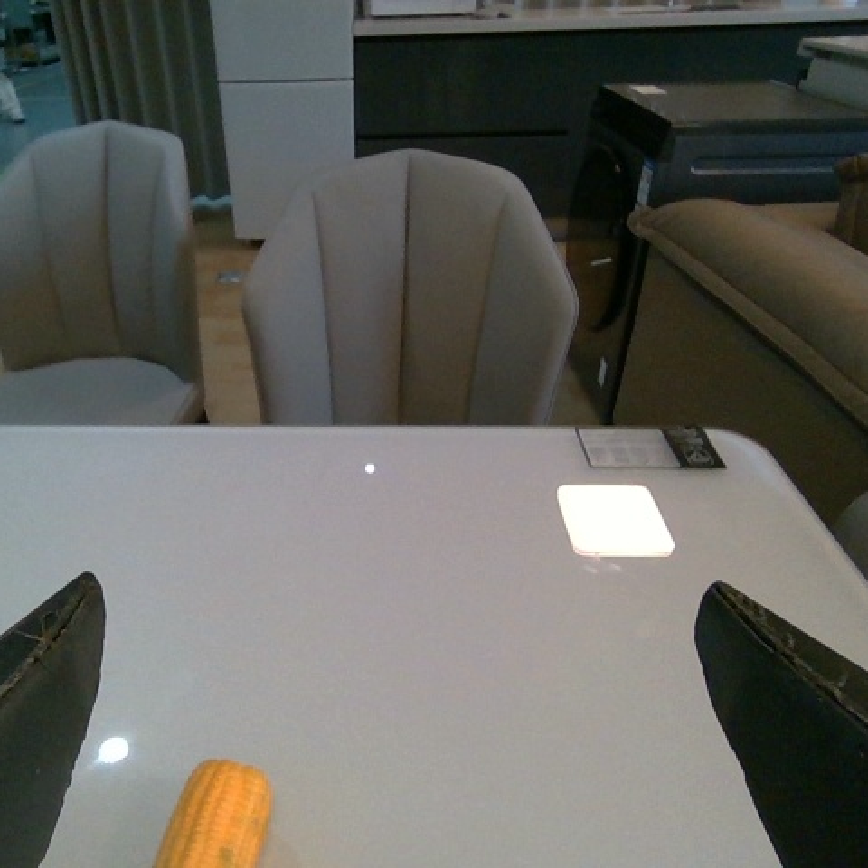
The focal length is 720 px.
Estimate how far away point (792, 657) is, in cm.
8.1
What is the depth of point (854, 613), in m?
0.571
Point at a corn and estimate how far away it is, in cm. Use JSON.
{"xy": [216, 820], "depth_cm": 36.3}
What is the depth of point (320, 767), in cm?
45.6
